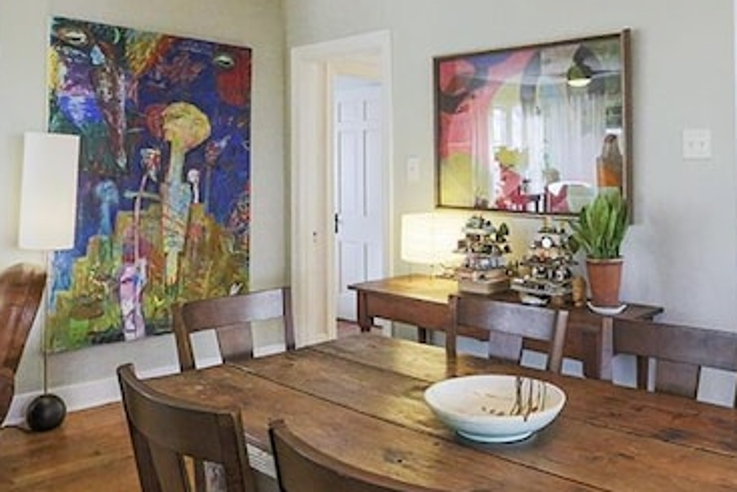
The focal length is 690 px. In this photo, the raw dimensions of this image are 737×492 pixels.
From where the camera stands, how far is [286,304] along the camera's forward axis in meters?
2.47

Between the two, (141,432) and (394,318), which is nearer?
(141,432)

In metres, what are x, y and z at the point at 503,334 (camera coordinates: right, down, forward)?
(0.43, 0.28, 2.14)

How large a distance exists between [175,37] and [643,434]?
3.73 metres

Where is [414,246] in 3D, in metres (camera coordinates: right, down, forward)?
(0.25, 0.00, 3.59)

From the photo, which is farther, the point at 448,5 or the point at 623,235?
the point at 448,5

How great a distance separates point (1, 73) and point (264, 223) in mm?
1720

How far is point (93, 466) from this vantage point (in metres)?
3.34

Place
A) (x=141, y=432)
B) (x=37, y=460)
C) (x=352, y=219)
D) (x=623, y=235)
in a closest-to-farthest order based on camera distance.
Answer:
(x=141, y=432) < (x=623, y=235) < (x=37, y=460) < (x=352, y=219)

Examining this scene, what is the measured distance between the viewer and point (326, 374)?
2051 millimetres

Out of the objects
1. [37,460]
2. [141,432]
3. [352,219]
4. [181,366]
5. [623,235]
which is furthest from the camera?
[352,219]

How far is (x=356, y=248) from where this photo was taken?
6.11 metres

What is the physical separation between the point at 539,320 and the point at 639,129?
131 centimetres

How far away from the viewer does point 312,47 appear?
460 centimetres

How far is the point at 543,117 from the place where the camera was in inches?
127

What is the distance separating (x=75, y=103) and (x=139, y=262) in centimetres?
95

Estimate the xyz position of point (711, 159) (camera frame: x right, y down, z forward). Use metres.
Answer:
(1.41, -0.35, 2.64)

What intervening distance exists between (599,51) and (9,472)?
320 cm

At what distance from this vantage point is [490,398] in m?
1.68

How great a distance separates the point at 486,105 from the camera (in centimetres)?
349

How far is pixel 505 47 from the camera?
11.1 feet

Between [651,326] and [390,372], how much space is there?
0.76m

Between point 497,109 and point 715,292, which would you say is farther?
point 497,109
